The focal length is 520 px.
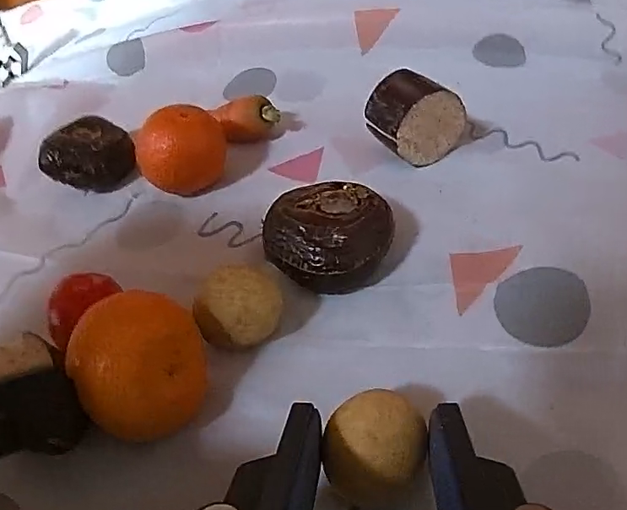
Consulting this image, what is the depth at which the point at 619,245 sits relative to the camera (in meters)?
0.164

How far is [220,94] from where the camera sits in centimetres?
28.0

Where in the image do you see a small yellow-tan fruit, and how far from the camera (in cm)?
(373,447), 10.8 cm

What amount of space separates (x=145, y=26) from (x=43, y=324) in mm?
292

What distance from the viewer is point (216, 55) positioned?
0.297 meters

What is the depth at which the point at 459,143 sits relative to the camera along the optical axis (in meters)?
0.221

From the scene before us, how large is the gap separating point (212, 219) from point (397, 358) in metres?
0.099

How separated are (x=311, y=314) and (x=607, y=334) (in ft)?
0.306

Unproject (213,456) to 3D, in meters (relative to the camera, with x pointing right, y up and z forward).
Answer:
(-0.028, -0.054, 0.133)

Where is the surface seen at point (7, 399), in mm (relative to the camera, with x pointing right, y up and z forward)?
(-74, -33, 105)

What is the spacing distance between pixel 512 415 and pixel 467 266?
57mm

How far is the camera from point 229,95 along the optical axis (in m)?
0.279

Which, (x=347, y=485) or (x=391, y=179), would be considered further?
(x=391, y=179)

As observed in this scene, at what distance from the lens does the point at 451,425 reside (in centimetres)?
10.3

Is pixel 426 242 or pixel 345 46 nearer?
pixel 426 242

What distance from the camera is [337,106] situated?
254mm

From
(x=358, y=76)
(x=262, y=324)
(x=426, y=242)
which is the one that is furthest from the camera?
(x=358, y=76)

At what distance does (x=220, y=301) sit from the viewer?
149mm
